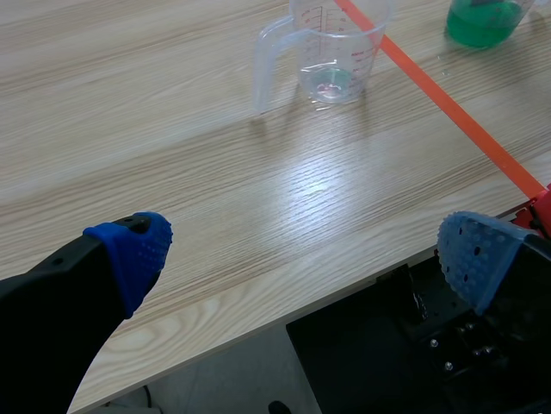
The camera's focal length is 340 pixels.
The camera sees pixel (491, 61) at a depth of 380 mm.
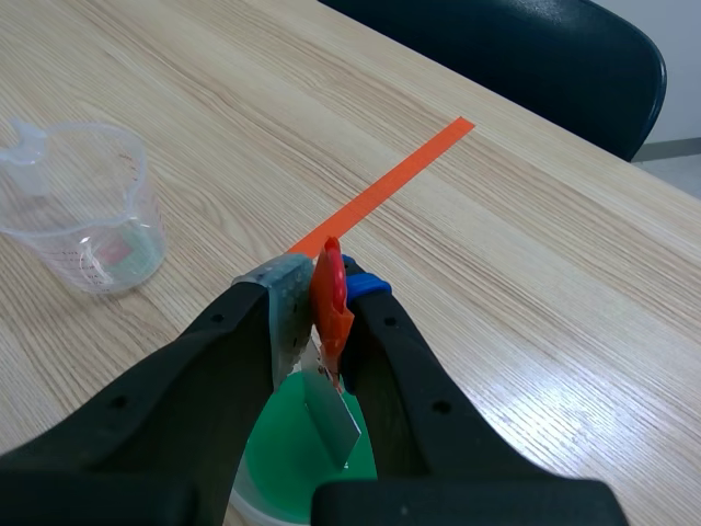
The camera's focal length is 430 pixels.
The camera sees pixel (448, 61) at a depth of 506 mm.
